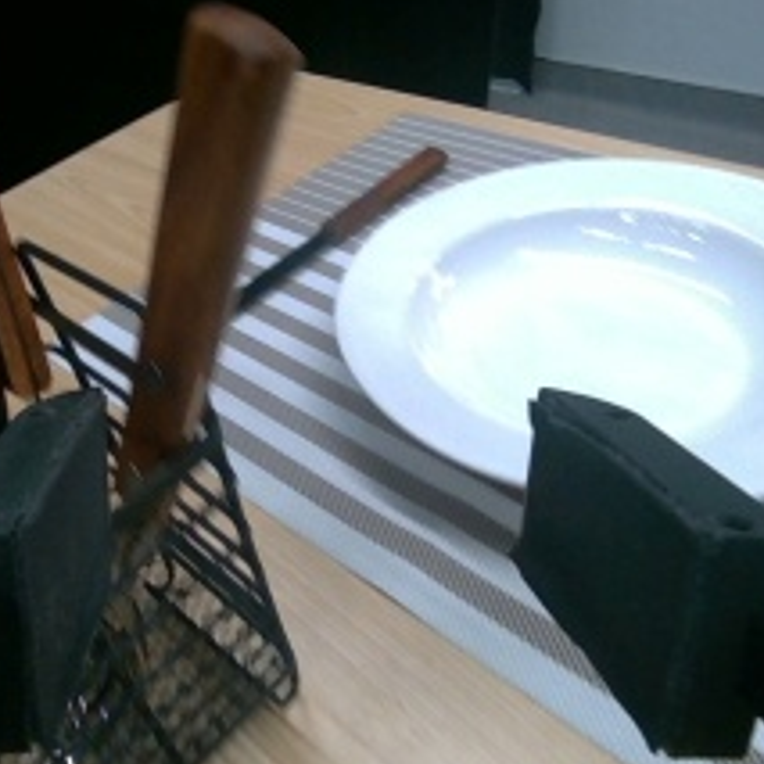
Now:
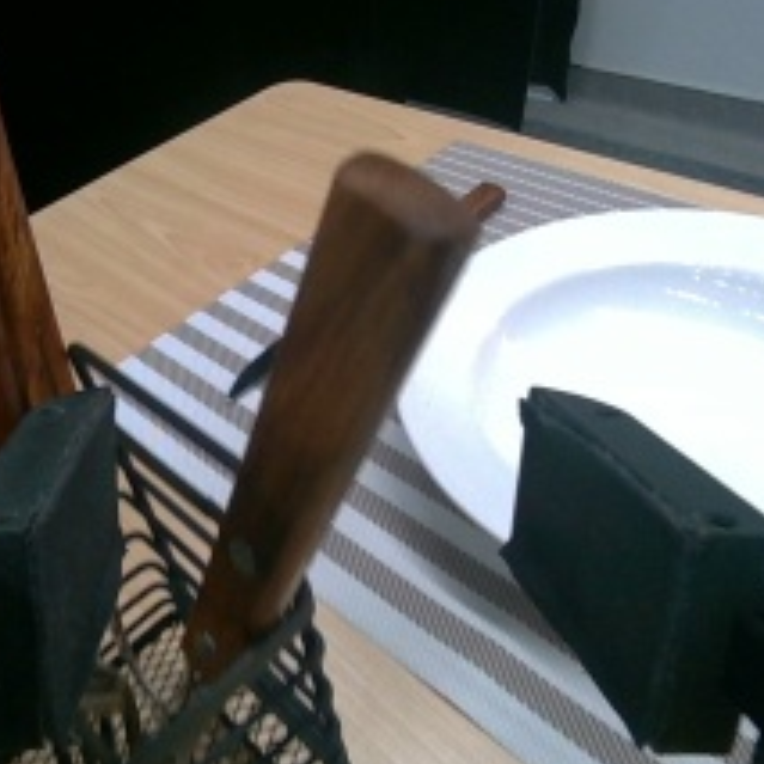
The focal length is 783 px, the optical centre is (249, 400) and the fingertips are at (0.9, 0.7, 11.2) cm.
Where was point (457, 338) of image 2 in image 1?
[392, 277]
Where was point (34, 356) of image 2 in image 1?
out of view
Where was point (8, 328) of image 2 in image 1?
out of view
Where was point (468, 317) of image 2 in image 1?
[402, 259]
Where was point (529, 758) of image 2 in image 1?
[456, 637]
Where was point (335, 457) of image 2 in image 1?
[206, 278]
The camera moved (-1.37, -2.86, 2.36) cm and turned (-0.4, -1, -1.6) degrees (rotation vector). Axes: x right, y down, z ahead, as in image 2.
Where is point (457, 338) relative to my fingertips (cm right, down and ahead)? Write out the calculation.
In image 1: (392, 277)
Lens distortion: small
With the camera's turn undone = (392, 277) rotated by (0.4, 1, 1.6) degrees = (410, 275)
Shift in y = 275 - 338 = -63 px
Pixels from centre = 275 - 400 = -125 px
Depth = (focal length * move down - pixels from centre * move ahead) / shift = (783 * (-2.86) - (-125) * 2.36) / (-63) = (-2239.38 - (-295)) / (-63) = -1944.38 / (-63) = 30.9 cm
Right of the camera = (x - centre x) * depth / focal length = (457 - 249) * 30.9 / 783 = 8.2 cm
Down from the camera = (y - centre y) * depth / focal length = (338 - 400) * 30.9 / 783 = -2.4 cm
From the fingertips = (right, down, depth) - fingertips = (8.2, -2.4, 30.9) - (0.9, 0.7, 11.2) = (7.3, -3.1, 19.7) cm
Would the fingertips close on that exact spot? no
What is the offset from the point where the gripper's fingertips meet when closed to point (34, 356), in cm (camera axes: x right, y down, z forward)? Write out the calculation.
In image 1: out of view, so can't triangulate
Depth ≈ 15.8 cm
Right of the camera = (x - centre x) * depth / focal length = (34 - 249) * 15.8 / 783 = -4.3 cm
Down from the camera = (y - centre y) * depth / focal length = (356 - 400) * 15.8 / 783 = -0.9 cm
From the fingertips = (right, down, depth) - fingertips = (-4.3, -0.9, 15.8) - (0.9, 0.7, 11.2) = (-5.2, -1.6, 4.6) cm
Would the fingertips close on that exact spot? no
